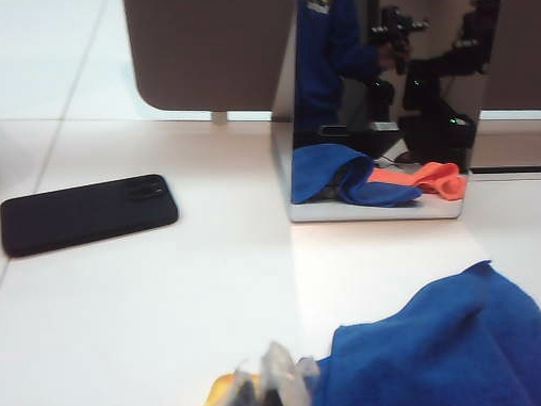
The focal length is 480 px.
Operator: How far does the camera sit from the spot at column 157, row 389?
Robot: Around 36.7 cm
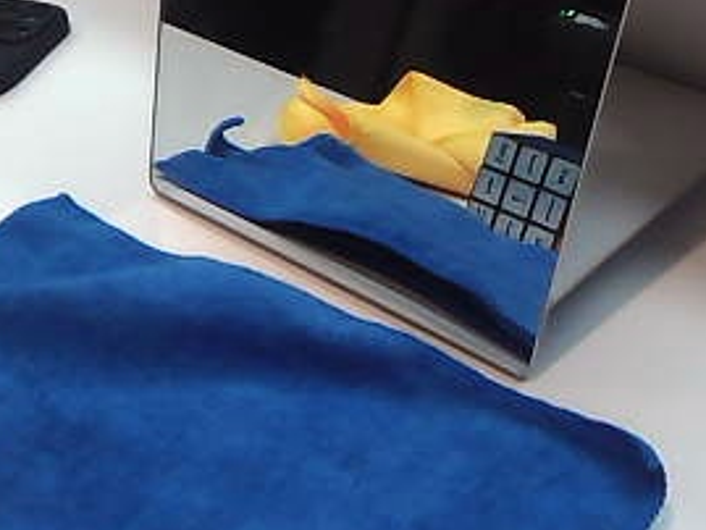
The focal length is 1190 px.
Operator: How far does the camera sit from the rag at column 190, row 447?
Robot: Around 40.8 cm
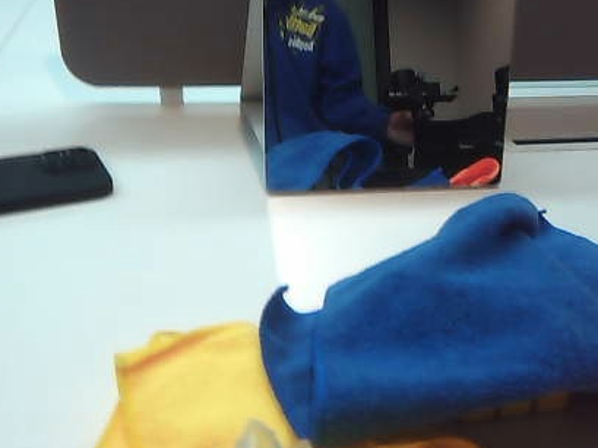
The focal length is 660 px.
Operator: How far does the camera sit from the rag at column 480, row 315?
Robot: Around 28.2 cm
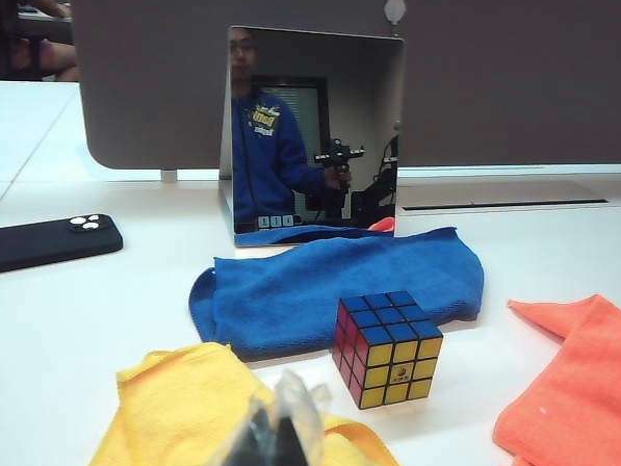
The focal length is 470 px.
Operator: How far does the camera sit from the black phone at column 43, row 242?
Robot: Around 48.9 cm
